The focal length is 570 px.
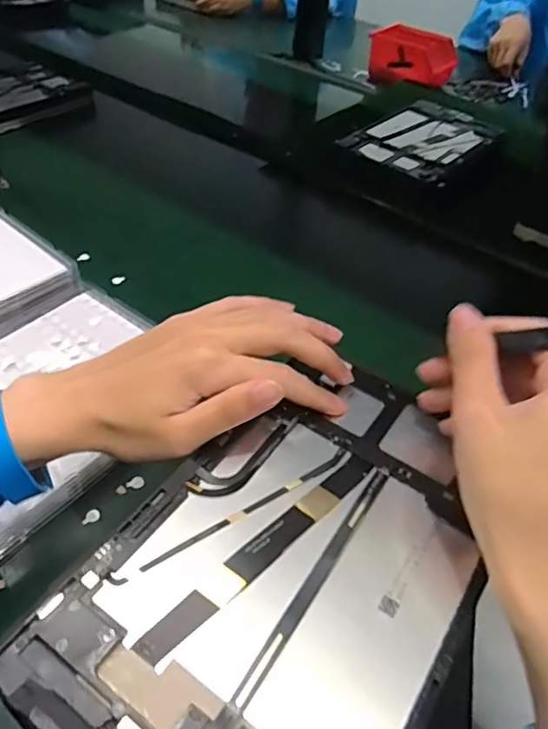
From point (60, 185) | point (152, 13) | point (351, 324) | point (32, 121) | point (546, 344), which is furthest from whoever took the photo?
point (152, 13)

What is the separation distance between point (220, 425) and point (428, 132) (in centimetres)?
66.7

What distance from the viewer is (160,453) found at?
293 millimetres

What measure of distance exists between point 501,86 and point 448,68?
0.117 meters

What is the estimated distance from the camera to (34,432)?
29.9 cm

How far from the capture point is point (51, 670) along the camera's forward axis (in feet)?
0.726

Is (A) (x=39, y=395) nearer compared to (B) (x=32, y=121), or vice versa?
(A) (x=39, y=395)

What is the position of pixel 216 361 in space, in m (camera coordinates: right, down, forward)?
(-0.029, -0.002, 0.289)

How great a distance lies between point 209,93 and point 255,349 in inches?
47.46

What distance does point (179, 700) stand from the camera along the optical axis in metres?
0.218

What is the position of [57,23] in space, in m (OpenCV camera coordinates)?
(-0.468, -0.738, 1.218)

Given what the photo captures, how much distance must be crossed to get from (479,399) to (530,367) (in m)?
0.039

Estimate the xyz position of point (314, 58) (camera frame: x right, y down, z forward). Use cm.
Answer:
(7.8, -58.5, 107.5)

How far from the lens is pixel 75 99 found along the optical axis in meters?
0.856

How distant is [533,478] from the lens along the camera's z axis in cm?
23.1

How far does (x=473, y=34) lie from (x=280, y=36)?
1.390 ft

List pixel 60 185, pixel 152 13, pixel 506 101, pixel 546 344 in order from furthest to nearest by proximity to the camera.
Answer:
pixel 152 13 > pixel 506 101 > pixel 60 185 > pixel 546 344

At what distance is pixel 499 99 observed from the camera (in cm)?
101.3

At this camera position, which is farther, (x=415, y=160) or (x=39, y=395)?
(x=415, y=160)

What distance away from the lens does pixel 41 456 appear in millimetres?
304

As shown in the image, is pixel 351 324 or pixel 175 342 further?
pixel 351 324

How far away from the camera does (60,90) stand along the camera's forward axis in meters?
0.861

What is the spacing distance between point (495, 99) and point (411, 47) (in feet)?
0.578
